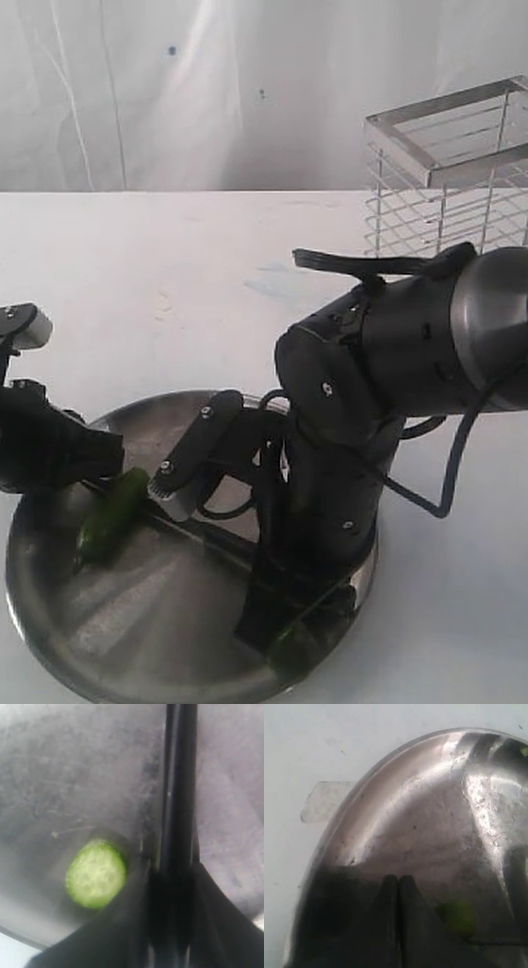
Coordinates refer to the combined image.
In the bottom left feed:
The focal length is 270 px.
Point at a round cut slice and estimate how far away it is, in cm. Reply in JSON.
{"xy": [95, 874], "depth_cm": 11.0}
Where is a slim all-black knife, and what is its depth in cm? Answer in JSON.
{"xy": [175, 786], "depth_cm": 10.4}
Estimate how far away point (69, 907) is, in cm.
12.2
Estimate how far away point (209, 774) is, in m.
0.11
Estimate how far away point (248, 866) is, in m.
0.12
